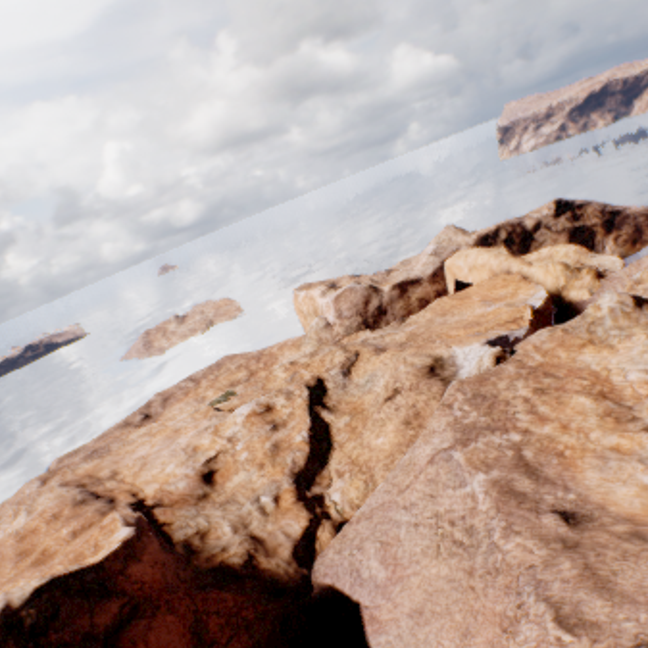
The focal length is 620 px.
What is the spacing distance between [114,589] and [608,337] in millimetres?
28830

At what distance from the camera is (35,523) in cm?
3622

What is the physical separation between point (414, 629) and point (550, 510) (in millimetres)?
6871

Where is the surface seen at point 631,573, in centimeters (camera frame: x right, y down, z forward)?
(953, 778, 1789)

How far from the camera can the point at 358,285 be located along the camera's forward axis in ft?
241

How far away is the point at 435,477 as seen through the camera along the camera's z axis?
27.7m

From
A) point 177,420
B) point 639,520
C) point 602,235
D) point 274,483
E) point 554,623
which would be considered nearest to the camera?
point 554,623

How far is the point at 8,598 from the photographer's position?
710 inches

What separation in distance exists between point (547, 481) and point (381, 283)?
5666 cm

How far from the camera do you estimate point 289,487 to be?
35.2 metres

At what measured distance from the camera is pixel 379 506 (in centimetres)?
3025

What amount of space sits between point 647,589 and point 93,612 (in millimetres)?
17252

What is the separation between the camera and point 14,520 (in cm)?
4162

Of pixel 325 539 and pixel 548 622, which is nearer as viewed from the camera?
pixel 548 622

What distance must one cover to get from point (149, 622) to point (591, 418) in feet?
68.5

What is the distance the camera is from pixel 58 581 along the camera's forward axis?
19.4m

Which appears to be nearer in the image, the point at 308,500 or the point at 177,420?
the point at 308,500

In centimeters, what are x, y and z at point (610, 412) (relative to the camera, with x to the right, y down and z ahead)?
(1360, 429, 2819)

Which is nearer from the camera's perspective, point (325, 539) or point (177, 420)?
point (325, 539)

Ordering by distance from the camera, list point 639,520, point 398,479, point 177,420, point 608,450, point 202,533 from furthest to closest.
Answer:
1. point 177,420
2. point 202,533
3. point 398,479
4. point 608,450
5. point 639,520

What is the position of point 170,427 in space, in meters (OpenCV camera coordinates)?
(-13.00, 9.12, 52.49)

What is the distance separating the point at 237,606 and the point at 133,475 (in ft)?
73.7

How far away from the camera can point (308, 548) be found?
3092 cm
